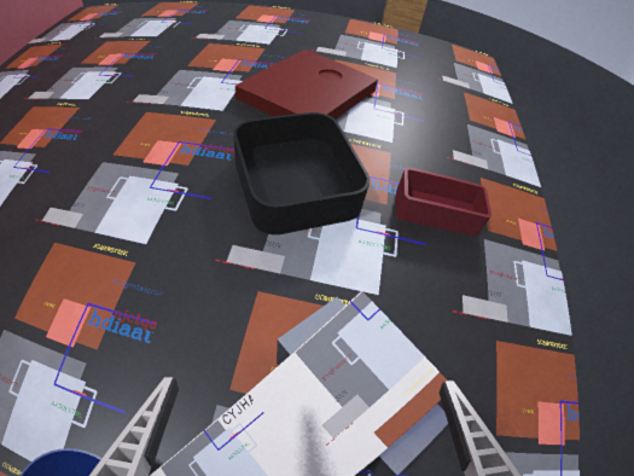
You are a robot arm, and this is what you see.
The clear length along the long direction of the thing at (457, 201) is 10.0cm.
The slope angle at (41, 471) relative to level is 64 degrees.
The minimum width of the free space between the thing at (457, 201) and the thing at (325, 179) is 4.1cm.
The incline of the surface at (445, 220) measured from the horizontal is 90 degrees.
